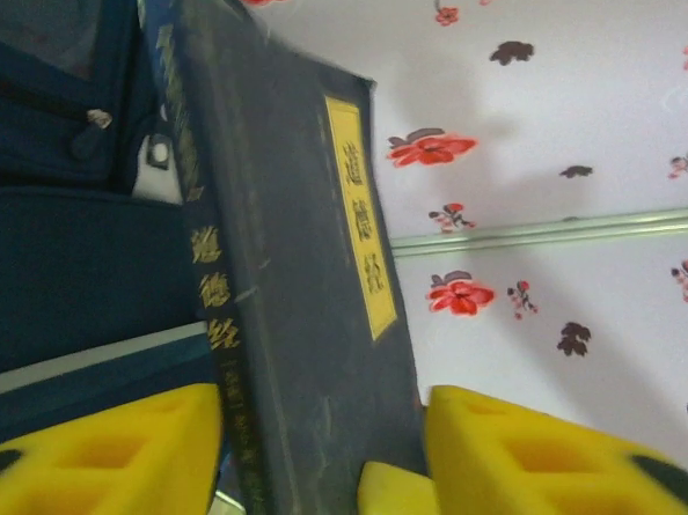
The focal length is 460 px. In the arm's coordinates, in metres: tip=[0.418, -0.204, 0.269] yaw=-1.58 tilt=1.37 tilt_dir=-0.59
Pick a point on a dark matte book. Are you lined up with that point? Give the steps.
Dark matte book: at (284, 285)
Spot straight below the gripper: (279, 380)
Offset right in the picture ≈ 0.002 m
Offset up in the picture ≈ 0.023 m
Picture right, in the arm's axes = (cos(yaw), sin(yaw)) = (cos(-1.58), sin(-1.58)) = (-0.009, -1.000)
Picture up, in the arm's axes = (-sin(yaw), cos(yaw)) = (1.000, -0.009)
Move = offset right × picture right + offset up × picture up = 0.002 × (-0.009, -1.000) + 0.023 × (1.000, -0.009) = (0.023, -0.002) m
New position = tip + move = (0.418, -0.204) + (0.023, -0.002) = (0.441, -0.206) m
Length of the move = √(0.023² + (-0.002)²) = 0.023 m
Lined up (within 0.02 m)? 0.023 ≥ 0.02, so no
